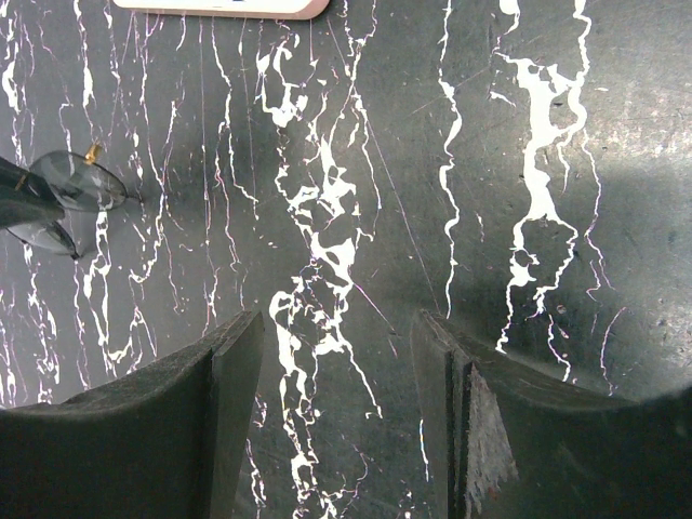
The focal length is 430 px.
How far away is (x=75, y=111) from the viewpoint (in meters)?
0.331

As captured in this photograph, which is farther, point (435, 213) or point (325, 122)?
point (325, 122)

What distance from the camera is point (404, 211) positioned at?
0.659 feet

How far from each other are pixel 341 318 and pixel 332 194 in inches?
2.61

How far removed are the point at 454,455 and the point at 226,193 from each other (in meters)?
0.210

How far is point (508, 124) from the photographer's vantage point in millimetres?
171

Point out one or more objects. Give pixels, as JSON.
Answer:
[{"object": "pink case", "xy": [216, 7]}]

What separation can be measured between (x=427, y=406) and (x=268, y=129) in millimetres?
173

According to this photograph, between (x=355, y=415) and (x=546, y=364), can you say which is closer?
(x=546, y=364)

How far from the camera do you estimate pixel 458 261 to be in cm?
19.1

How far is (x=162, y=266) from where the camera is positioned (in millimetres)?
305

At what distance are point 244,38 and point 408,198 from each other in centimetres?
13.1

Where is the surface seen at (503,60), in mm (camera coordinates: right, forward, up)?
(62, 168, 81)

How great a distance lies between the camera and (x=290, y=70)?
221mm

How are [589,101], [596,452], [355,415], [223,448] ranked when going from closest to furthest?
[596,452] < [223,448] < [589,101] < [355,415]

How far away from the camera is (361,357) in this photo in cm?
22.8

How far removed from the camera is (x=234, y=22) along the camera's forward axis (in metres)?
0.235

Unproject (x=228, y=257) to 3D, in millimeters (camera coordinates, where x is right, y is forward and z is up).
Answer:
(-74, 268, 4)
